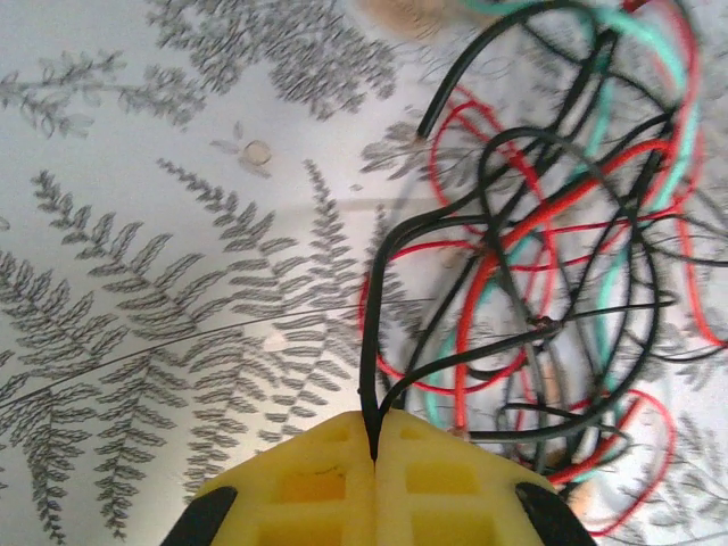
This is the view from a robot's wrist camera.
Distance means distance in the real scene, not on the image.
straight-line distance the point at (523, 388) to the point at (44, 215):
16 centimetres.
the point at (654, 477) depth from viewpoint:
19 centimetres.
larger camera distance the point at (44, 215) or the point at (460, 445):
The point at (44, 215).
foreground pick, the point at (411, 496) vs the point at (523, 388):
The point at (411, 496).
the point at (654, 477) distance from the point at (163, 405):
20 centimetres.
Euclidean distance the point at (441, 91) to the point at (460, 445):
13 centimetres.
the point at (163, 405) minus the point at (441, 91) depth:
-5 centimetres.
